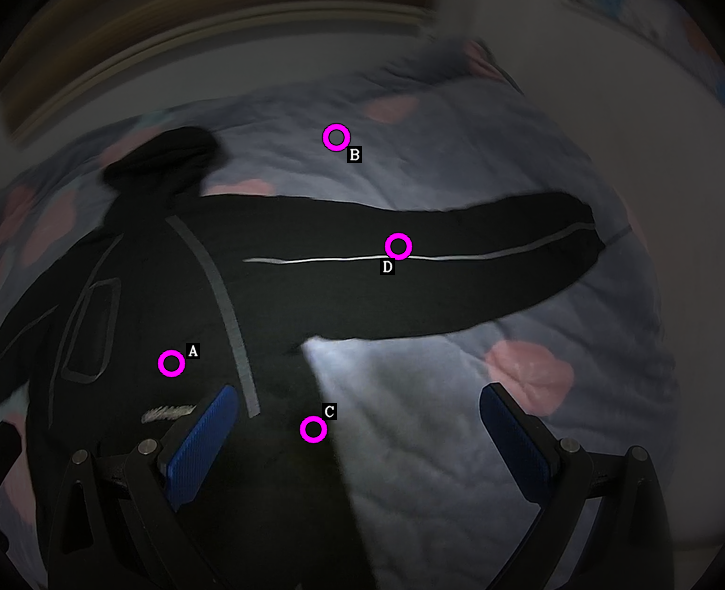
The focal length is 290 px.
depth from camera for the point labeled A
That's 27.7 centimeters.
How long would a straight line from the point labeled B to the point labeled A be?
Somewhere around 48.2 centimeters.
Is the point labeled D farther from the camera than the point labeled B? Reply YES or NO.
NO
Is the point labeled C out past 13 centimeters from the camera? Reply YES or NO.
YES
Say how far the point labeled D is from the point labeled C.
It's about 24.3 centimeters.
